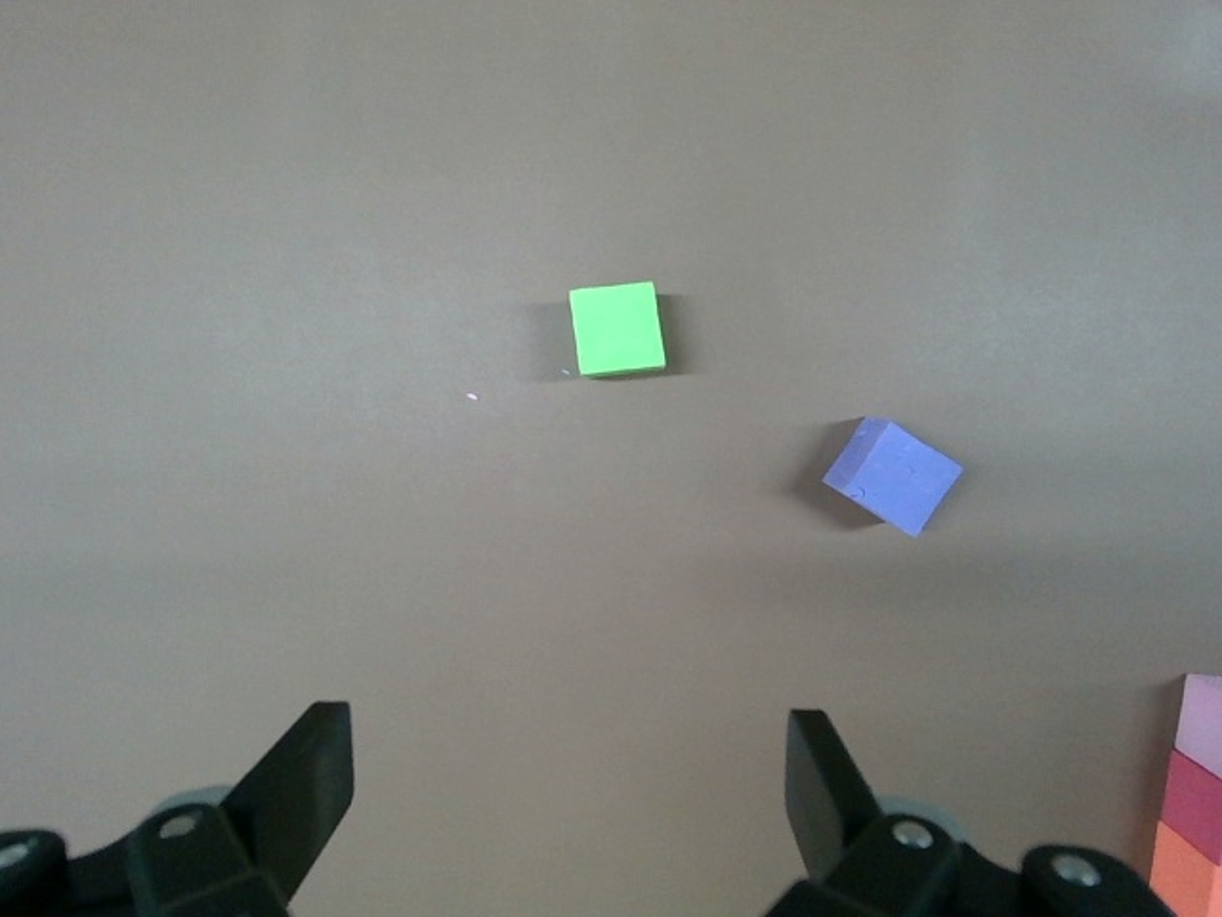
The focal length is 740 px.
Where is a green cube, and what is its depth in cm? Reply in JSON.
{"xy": [617, 329], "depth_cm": 51.4}
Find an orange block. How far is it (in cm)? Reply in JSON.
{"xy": [1186, 879], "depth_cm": 57.2}
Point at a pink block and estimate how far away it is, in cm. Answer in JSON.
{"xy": [1194, 721], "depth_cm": 57.3}
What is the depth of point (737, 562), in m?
0.587
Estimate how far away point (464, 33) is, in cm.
55.6
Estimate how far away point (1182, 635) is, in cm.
58.1
